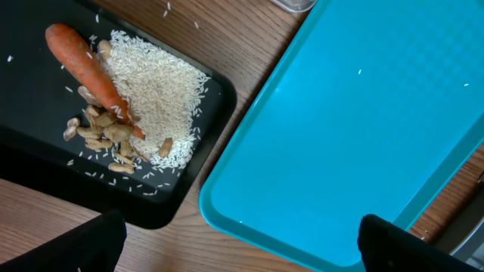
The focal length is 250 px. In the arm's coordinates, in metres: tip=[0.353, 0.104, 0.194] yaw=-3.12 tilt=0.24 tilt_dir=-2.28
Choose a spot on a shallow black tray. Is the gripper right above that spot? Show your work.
Shallow black tray: pixel (38, 104)
Spot straight below the gripper: (214, 120)
Gap right in the picture: about -0.180 m
Gap up in the picture: about 0.021 m
Picture right, in the arm's axes = (cos(yaw), sin(yaw)) = (cos(-3.12), sin(-3.12)) = (-1.000, -0.022)
Picture up, in the arm's axes = (-sin(yaw), cos(yaw)) = (0.022, -1.000)
Move = gap right * picture right + gap up * picture up = -0.180 * (-1.000, -0.022) + 0.021 * (0.022, -1.000) = (0.180, -0.017) m
New position = tip + move = (0.353, 0.104) + (0.180, -0.017) = (0.533, 0.087) m
Length of the move = sqrt(0.180^2 + (-0.017)^2) = 0.181 m
Lined up (within 0.02 m)? 0.181 >= 0.02, so no
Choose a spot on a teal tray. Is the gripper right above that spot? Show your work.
Teal tray: pixel (358, 134)
Spot straight below the gripper: (214, 120)
Gap right in the picture: about 0.184 m
Gap up in the picture: about -0.025 m
Picture right, in the arm's axes = (cos(yaw), sin(yaw)) = (cos(-3.12), sin(-3.12)) = (-1.000, -0.022)
Picture up, in the arm's axes = (-sin(yaw), cos(yaw)) = (0.022, -1.000)
Move = gap right * picture right + gap up * picture up = 0.184 * (-1.000, -0.022) + (-0.025) * (0.022, -1.000) = (-0.185, 0.021) m
New position = tip + move = (0.353, 0.104) + (-0.185, 0.021) = (0.168, 0.125) m
Length of the move = sqrt((-0.185)^2 + 0.021^2) = 0.186 m
Lined up (within 0.02 m)? 0.186 >= 0.02, so no
